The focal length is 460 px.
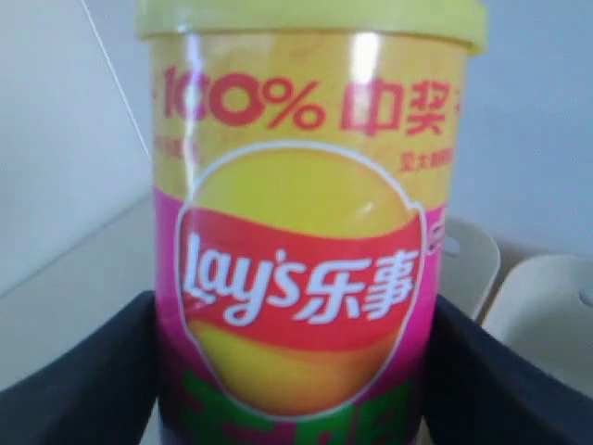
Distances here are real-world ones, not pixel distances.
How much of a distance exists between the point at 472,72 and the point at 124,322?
34.9 centimetres

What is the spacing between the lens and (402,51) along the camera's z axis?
0.220 feet

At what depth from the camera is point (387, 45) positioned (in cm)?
6.6

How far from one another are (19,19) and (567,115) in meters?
0.674

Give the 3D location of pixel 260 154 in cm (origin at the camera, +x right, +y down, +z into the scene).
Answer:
(-0.5, -0.7, 6.9)

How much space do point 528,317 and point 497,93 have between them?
0.692 feet

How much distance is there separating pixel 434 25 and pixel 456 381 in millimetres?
64

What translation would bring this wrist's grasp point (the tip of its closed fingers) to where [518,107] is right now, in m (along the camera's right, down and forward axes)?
(0.174, -0.106, 0.237)

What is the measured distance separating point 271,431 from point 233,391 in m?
0.014

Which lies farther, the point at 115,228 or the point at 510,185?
the point at 115,228

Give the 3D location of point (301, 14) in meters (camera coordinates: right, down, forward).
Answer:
(0.001, -0.026, 0.062)

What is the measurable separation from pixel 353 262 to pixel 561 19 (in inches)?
12.12

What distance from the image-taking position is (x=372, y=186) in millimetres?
71

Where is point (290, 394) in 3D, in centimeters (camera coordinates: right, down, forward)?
(-0.1, 3.2, 7.6)

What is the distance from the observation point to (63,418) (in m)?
0.065

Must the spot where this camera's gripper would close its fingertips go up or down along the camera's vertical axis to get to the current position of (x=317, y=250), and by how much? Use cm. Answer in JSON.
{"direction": "up", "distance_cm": 2.4}

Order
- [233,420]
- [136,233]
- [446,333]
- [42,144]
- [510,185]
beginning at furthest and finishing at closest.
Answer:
[136,233] > [42,144] > [510,185] > [446,333] > [233,420]

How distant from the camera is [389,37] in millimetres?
66

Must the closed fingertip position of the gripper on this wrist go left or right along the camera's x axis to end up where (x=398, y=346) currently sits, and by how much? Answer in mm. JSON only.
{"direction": "right", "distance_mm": 19}

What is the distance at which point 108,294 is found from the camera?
68.6 centimetres

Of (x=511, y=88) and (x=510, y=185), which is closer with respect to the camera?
(x=511, y=88)

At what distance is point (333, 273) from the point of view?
0.073m

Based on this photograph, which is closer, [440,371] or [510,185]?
[440,371]

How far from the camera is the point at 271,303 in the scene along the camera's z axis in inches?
2.92

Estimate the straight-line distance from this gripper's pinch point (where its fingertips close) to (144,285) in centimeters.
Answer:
61.7

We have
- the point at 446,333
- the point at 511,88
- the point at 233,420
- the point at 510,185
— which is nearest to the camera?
the point at 233,420

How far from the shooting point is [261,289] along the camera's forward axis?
0.074 meters
